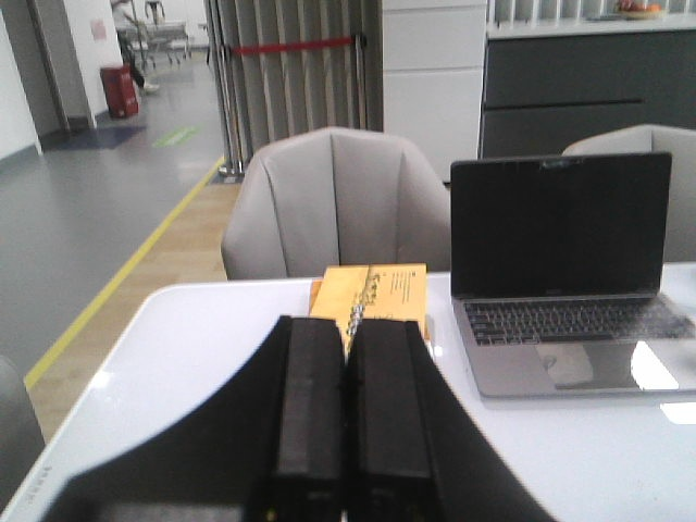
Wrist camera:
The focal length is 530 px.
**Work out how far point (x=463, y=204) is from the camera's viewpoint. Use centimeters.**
Approximately 75.3 centimeters.

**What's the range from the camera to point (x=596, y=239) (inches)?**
30.0 inches from the camera.

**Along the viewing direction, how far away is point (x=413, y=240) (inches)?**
I'd say 43.4 inches.

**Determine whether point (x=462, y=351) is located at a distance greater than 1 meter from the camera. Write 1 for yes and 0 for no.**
0

